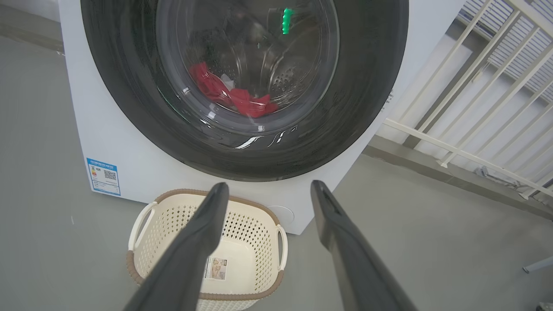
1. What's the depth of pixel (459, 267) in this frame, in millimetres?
Approximately 773 mm.
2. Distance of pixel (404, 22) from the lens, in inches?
Depth: 11.0 in.
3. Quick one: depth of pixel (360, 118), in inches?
The camera is 14.3 in from pixel (360, 118).
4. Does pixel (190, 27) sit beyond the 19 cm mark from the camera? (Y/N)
Y
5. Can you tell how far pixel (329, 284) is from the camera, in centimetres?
Roughly 55.4 cm.
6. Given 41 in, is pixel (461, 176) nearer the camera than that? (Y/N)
N
